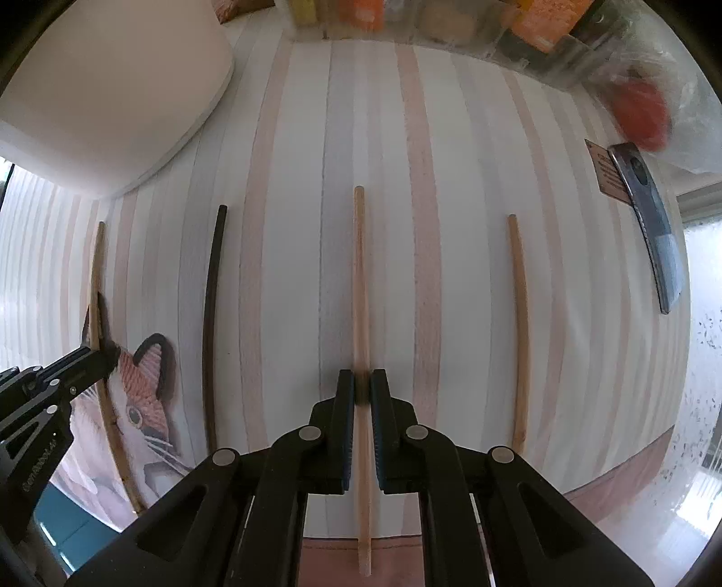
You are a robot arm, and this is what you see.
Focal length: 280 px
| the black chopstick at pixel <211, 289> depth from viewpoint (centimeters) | 13.3 |
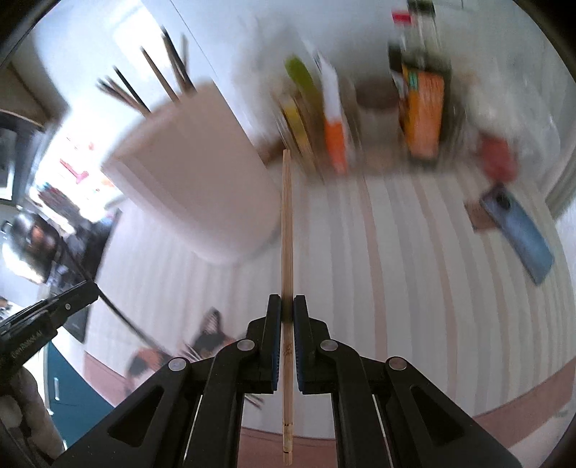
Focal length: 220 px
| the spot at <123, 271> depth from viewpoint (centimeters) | 36.3 |
